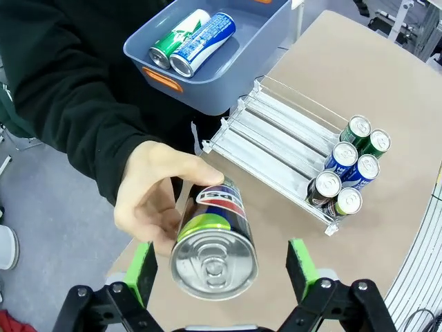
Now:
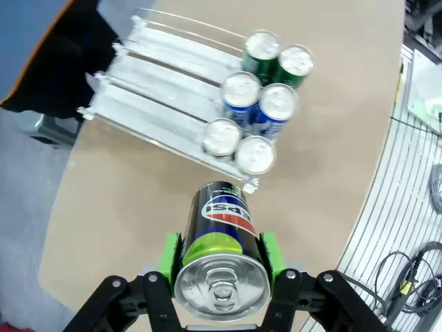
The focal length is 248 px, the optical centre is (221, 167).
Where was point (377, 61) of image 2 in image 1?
[427, 148]
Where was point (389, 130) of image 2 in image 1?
[430, 204]
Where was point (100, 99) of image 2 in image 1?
[219, 138]
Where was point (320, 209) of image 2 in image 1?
[376, 256]
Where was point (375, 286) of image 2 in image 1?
out of view
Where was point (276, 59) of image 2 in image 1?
[368, 137]
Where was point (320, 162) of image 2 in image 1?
[380, 220]
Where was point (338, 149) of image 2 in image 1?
[394, 212]
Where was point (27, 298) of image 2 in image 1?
[40, 299]
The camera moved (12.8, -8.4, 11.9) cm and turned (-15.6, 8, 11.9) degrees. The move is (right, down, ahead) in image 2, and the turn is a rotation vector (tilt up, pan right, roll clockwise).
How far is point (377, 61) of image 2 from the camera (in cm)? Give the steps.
In image 1: (427, 148)
Lens distortion: too large to triangulate
Estimated depth ≈ 45.5 cm
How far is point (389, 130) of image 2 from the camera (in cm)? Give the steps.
In image 1: (430, 204)
Lens distortion: too large to triangulate
Estimated depth ≈ 57.3 cm
